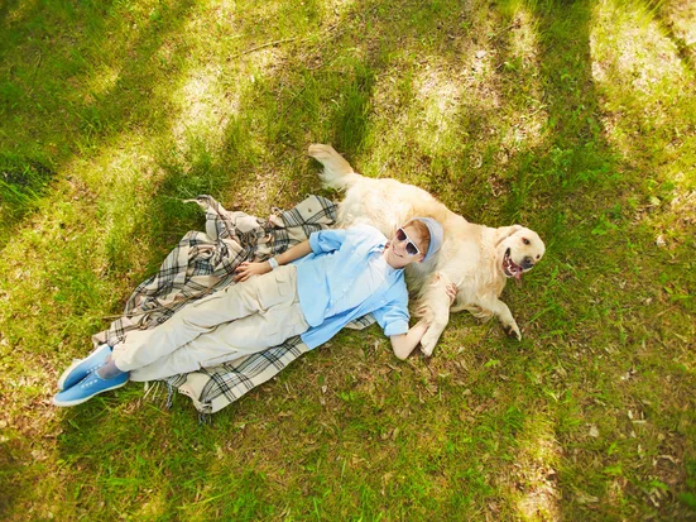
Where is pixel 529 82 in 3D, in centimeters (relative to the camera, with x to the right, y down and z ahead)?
(203, -199, 460)

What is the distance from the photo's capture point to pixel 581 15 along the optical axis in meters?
4.68

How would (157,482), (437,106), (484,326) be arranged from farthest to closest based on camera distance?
(437,106), (484,326), (157,482)

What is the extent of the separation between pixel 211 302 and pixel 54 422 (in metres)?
1.63

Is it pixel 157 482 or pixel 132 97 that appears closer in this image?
pixel 157 482

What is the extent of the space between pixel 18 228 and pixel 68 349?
1398 mm

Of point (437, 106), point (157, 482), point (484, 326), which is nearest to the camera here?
point (157, 482)

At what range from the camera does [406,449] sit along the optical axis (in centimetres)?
348

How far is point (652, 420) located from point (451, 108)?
3.57 m

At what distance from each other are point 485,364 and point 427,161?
2171 mm

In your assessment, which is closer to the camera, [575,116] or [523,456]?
[523,456]

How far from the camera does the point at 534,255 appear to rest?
353 centimetres

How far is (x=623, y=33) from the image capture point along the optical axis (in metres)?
4.73

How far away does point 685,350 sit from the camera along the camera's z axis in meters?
3.83

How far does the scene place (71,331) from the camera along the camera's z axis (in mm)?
3591

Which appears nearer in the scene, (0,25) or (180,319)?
(180,319)

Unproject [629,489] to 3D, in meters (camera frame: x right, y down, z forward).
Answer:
(2.31, 1.88, 3.39)

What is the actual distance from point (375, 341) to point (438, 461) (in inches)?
44.3

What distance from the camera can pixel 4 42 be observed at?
468 centimetres

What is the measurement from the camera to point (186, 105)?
4.46 meters

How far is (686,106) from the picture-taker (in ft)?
14.7

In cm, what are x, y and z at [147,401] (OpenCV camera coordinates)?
(-170, 118, 341)

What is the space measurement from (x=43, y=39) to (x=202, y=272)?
11.9ft
